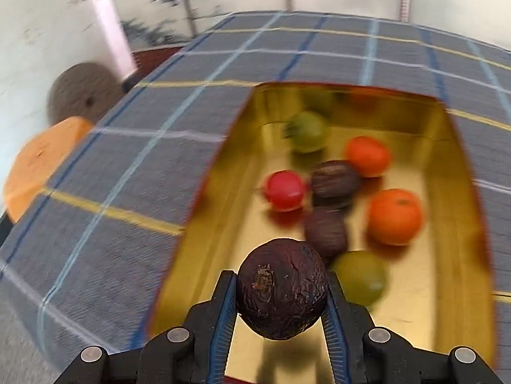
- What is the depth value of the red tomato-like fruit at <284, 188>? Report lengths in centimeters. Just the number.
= 20.3
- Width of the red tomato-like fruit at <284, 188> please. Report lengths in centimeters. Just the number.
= 3.0
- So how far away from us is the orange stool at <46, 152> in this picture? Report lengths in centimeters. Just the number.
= 62.2
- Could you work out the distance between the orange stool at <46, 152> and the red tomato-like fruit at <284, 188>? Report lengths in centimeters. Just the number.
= 78.0
